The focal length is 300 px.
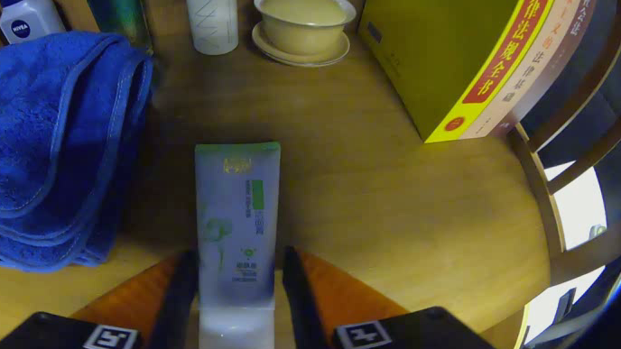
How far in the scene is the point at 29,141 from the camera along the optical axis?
0.100 meters

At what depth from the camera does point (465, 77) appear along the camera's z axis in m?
0.154

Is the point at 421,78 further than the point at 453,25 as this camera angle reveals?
Yes

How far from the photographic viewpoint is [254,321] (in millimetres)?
122

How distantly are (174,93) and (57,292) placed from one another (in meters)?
0.197

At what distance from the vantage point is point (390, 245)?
0.180 metres

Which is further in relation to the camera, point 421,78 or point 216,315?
point 421,78

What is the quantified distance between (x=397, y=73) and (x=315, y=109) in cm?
8.3

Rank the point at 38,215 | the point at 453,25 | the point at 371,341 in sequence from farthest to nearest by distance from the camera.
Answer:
the point at 453,25 → the point at 38,215 → the point at 371,341

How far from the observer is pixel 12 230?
3.45 inches

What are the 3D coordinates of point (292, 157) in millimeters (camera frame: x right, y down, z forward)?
(-12, -13, 197)

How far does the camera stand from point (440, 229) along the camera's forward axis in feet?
0.623

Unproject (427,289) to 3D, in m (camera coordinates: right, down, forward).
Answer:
(0.081, 0.086, 0.171)

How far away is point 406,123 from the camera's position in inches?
8.85

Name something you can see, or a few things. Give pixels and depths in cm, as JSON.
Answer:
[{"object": "wooden countertop", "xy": [376, 193], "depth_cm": 19.4}, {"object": "saucer", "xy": [302, 61], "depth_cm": 23.3}, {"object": "folded blue towel", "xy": [42, 148], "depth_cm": 10.4}]

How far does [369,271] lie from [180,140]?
16.1cm

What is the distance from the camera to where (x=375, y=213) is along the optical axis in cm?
18.8

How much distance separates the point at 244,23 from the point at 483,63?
0.735ft
